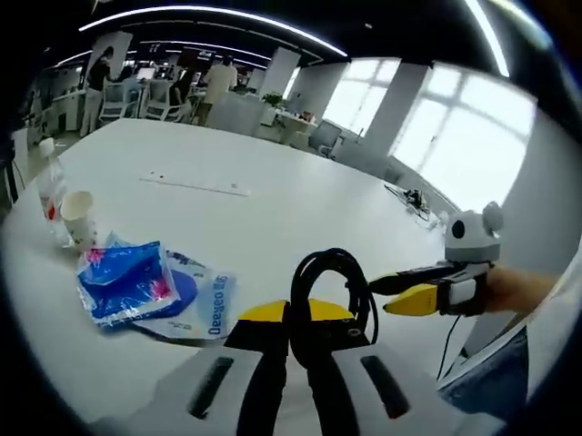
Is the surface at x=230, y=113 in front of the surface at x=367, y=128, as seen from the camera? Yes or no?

yes

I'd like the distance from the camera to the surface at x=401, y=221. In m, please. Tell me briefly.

Somewhere near 0.80 m.

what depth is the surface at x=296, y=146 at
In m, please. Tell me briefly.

The surface at x=296, y=146 sits about 2.86 m away.

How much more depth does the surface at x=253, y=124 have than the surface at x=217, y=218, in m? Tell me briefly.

Roughly 1.06 m.

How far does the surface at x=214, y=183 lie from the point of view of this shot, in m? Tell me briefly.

I'd say 0.46 m.

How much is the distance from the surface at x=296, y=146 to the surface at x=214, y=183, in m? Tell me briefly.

2.61 m or so.

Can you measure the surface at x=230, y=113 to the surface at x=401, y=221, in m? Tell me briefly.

Roughly 1.45 m.

